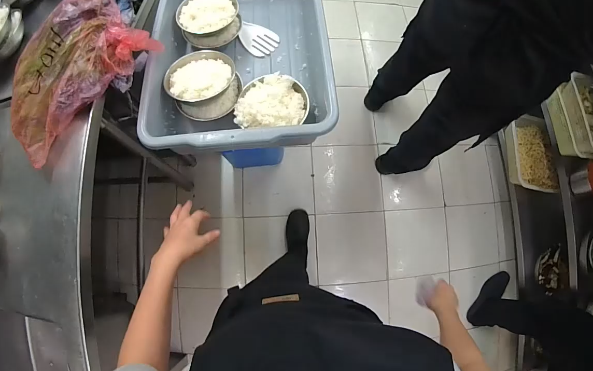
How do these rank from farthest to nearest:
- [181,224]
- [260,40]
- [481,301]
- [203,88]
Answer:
[481,301] → [260,40] → [203,88] → [181,224]

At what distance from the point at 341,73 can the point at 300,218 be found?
0.733m

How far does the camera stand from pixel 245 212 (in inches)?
50.64

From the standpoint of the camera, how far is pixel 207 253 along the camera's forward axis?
4.068 ft

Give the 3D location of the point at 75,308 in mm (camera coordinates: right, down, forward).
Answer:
(-404, 226, 448)

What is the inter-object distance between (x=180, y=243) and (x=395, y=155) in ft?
3.060

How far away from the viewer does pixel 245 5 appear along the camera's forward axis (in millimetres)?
870

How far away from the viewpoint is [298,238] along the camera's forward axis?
1.216 meters

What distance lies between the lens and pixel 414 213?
130.9 cm

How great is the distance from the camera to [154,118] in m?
0.637

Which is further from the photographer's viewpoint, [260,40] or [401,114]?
[401,114]

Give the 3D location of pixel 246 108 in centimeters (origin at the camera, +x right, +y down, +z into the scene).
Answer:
(-11.2, -17.1, 69.2)

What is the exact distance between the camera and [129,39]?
1.676 ft

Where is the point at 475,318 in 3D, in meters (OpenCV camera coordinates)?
(0.801, 0.602, 1.186)

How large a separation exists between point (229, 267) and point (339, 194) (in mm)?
541

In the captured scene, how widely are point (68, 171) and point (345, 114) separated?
3.901ft

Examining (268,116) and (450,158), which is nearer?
(268,116)

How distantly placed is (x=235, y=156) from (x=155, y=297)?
83.4 cm

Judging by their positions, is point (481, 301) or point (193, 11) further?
point (481, 301)

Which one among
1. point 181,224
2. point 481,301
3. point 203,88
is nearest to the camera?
point 181,224

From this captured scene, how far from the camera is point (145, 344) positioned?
346mm

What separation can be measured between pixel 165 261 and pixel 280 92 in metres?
0.456

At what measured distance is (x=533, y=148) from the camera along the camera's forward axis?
3.670ft
